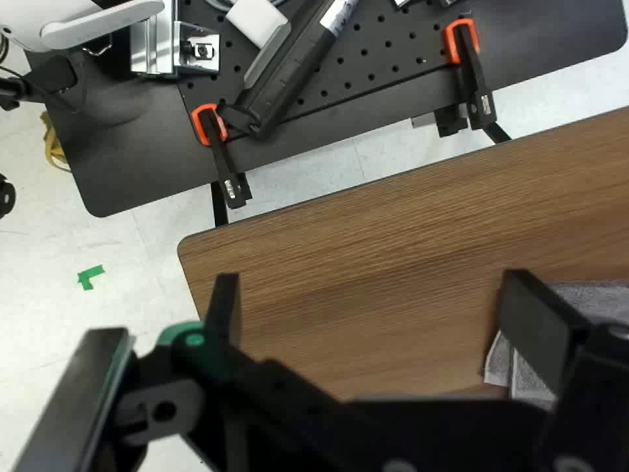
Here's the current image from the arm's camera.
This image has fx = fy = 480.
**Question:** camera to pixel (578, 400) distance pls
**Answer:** approximately 88 mm

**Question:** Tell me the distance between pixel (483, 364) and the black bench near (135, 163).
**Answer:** approximately 516 mm

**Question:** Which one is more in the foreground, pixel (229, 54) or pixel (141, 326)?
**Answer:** pixel (229, 54)

